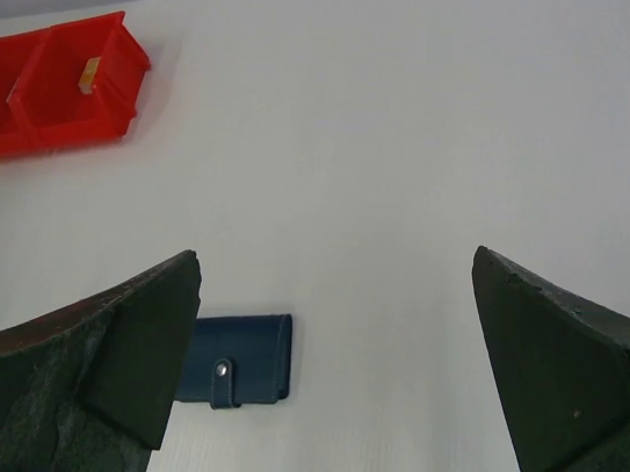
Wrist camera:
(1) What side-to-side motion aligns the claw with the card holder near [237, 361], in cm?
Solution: 9.4 to the left
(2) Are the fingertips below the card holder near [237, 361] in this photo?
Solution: no
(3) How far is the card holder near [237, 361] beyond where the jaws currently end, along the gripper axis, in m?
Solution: 0.065
